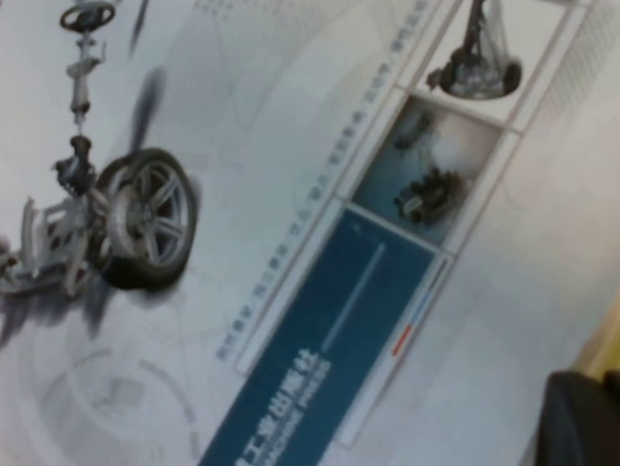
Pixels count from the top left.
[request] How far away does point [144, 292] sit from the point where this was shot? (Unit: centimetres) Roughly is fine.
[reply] 19
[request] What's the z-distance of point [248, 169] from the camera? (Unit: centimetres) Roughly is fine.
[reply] 19
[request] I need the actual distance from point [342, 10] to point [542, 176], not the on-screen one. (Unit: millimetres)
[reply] 66
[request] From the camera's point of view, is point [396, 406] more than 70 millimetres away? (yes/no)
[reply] Yes
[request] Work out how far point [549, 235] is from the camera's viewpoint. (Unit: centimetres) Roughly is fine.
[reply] 16
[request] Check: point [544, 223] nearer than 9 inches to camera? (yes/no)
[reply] Yes
